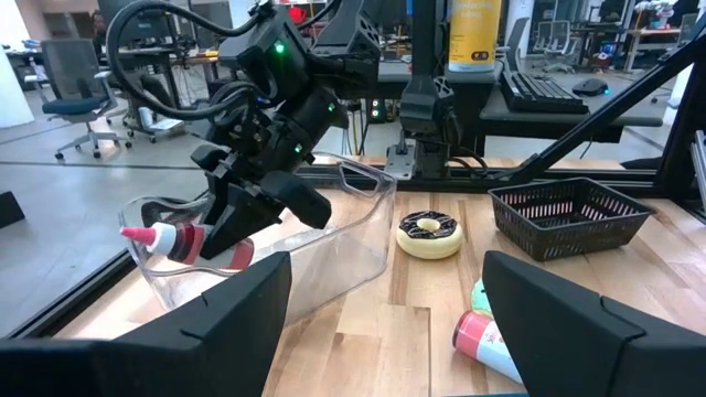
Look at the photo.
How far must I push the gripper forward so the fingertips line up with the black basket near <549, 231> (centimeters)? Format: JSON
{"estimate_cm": 25.6}
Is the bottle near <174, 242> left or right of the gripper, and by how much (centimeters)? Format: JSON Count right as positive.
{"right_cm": -16.6}
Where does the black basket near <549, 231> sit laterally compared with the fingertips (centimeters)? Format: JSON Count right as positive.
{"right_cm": 19.9}
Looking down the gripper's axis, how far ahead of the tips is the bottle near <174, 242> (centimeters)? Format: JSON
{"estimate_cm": 17.6}
